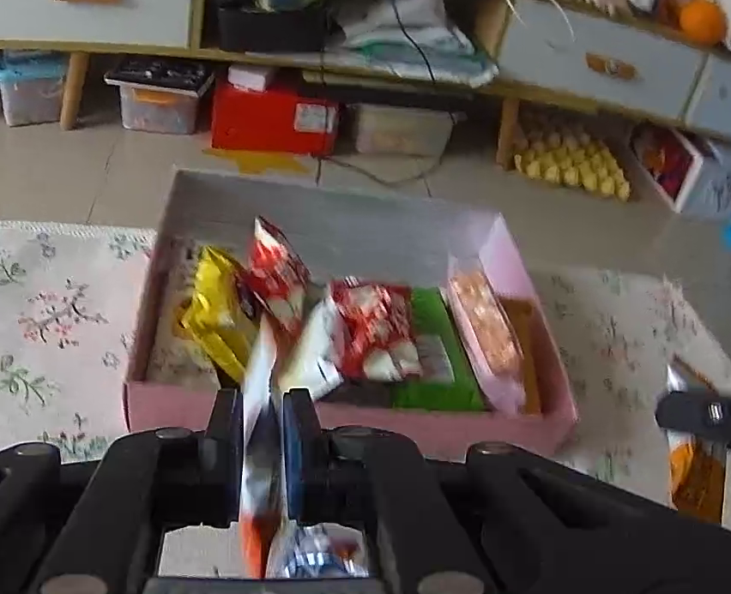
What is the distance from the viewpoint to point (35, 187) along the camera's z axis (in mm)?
964

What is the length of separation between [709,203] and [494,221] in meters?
1.140

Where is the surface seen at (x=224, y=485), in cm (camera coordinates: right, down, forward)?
(-2.1, 2.9, 9.4)

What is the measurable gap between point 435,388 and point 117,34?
2.980ft

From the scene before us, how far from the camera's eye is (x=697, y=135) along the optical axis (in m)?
1.326

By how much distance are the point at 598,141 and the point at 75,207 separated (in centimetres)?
118.4

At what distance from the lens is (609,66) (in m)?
1.127

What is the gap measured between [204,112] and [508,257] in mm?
870

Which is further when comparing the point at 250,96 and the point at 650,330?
the point at 250,96

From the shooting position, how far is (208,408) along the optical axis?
0.305 metres

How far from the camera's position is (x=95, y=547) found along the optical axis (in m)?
0.065

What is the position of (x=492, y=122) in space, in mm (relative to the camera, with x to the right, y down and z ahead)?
(289, -379, 1359)

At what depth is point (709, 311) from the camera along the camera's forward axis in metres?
1.126

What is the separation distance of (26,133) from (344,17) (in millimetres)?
640

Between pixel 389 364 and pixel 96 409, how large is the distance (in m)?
0.162

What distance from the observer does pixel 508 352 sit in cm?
35.0

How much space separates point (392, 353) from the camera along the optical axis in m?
0.339

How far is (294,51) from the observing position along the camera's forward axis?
1.031 m

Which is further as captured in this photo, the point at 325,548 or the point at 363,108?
the point at 363,108

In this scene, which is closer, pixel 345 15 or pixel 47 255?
pixel 47 255

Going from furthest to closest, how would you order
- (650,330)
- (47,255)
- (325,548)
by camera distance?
1. (650,330)
2. (47,255)
3. (325,548)

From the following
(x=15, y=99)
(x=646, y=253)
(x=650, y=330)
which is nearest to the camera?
(x=650, y=330)

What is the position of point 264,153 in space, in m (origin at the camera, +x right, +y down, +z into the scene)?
(-0.184, -0.267, 1.155)
